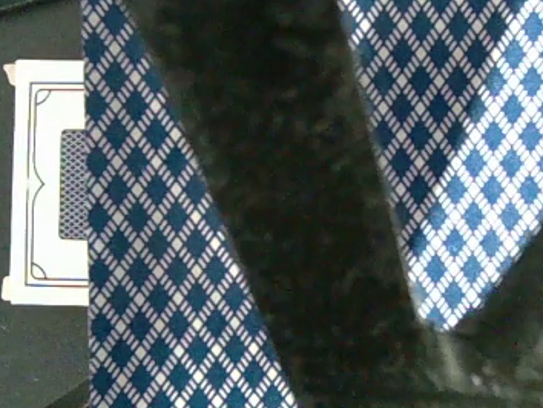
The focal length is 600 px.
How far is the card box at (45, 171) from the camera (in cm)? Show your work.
Physical size ≈ 6.4 cm
Opposite edges: (45, 60), (45, 304)
Size in the image = 304 − 60 = 244 px
Distance = focal length × physical size ÷ size in the image = 600 × 6.4 ÷ 244 = 15.7 cm
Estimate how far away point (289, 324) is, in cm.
4.0
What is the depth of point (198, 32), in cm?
3.0
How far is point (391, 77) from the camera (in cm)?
7.0
